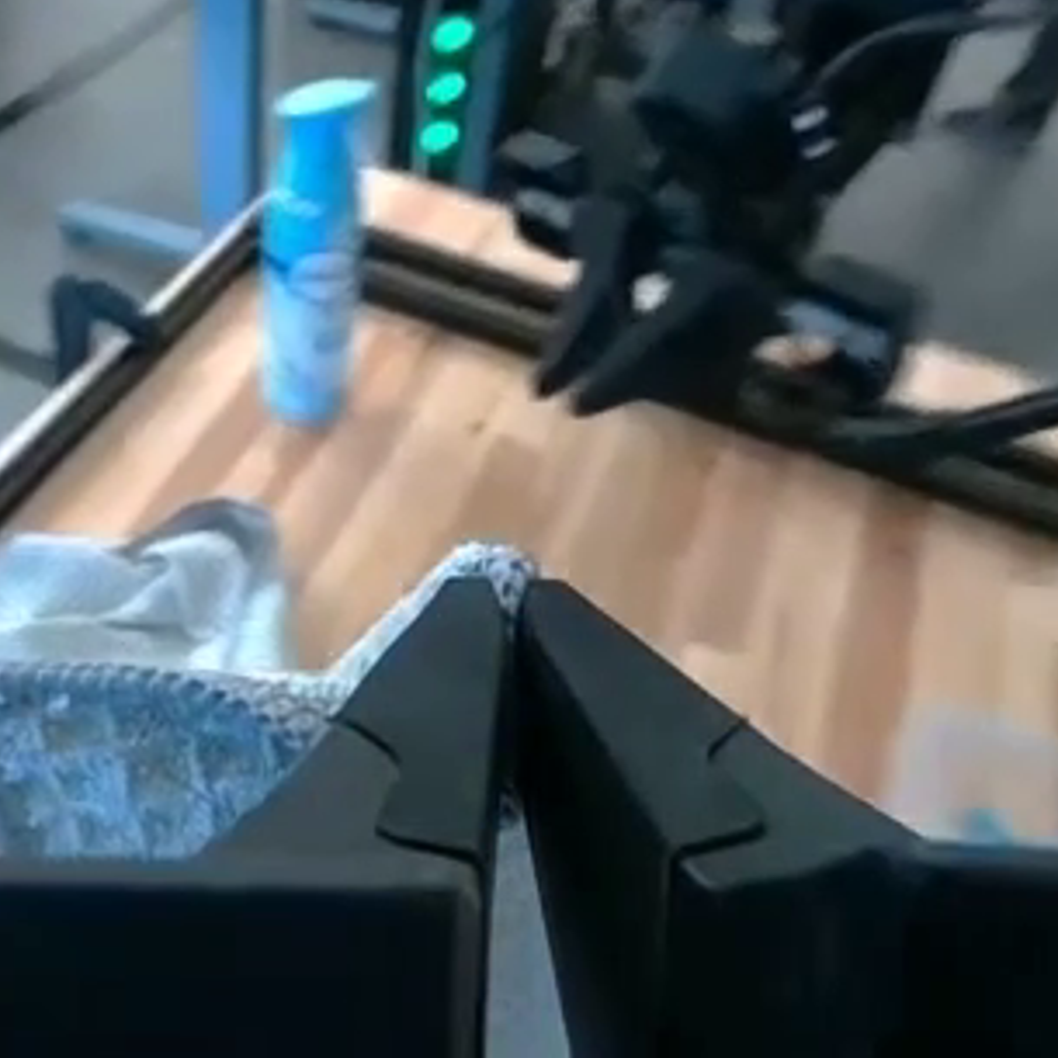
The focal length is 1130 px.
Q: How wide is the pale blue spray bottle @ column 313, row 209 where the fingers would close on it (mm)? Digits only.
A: 60
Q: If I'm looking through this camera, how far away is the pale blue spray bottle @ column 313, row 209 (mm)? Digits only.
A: 669
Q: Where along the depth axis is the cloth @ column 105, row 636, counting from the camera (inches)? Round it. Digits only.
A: 24
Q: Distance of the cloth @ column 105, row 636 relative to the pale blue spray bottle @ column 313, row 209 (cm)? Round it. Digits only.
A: 27
